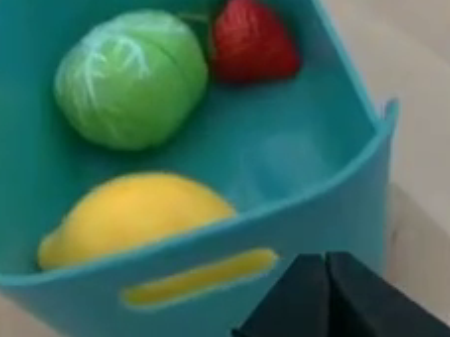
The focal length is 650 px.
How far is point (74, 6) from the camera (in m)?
0.234
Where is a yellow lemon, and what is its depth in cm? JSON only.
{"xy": [133, 223], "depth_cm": 15.6}
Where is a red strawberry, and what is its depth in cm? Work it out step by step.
Location: (254, 36)
Endpoints: (209, 39), (294, 39)
Size in the image = 294 - 209 = 85 px
True size ≈ 3.0 cm
Depth = focal length · true size / size in the image = 650 · 3.0 / 85 = 22.9 cm
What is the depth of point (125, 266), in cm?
12.5
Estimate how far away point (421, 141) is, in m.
0.204
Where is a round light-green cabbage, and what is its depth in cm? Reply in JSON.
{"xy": [133, 78], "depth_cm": 20.2}
